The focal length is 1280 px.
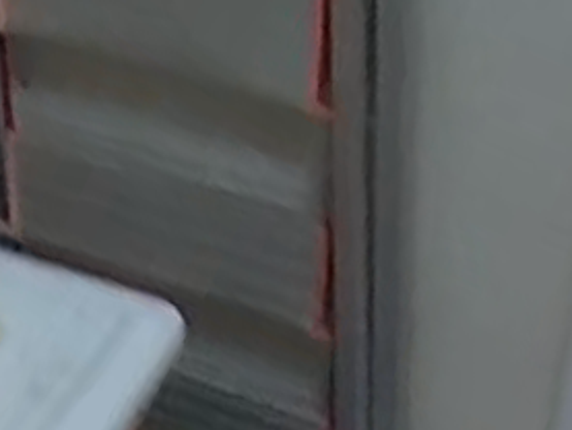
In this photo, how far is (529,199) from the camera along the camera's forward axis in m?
1.149

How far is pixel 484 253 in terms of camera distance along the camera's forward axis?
3.887 ft

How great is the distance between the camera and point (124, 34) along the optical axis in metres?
1.047

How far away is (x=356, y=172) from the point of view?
1.061m

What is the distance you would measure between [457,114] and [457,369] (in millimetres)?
305

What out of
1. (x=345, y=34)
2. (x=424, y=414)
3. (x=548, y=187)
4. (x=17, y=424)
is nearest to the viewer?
(x=17, y=424)

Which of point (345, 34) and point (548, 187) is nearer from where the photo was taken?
point (345, 34)

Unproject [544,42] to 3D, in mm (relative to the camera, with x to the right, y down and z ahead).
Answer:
(201, -135, 1018)

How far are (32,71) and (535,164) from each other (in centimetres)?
44.2

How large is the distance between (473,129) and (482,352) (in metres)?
0.272

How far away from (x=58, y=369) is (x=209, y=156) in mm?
364

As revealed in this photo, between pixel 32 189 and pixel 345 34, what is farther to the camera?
pixel 32 189

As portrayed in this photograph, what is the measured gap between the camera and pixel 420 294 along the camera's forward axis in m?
1.191

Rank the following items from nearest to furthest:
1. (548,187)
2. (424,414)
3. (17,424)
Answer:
(17,424), (548,187), (424,414)

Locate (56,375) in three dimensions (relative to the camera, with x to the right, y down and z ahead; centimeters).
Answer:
(-13.9, 9.7, 77.3)

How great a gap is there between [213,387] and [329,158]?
338 mm

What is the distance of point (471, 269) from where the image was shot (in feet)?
3.905

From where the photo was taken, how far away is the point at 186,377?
4.240ft

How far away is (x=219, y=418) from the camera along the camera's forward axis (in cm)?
131.6

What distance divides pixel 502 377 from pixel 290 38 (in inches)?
18.02

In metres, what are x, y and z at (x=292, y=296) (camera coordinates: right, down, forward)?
(0.005, 0.073, 1.147)

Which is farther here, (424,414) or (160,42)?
(424,414)

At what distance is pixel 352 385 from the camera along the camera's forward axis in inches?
48.26
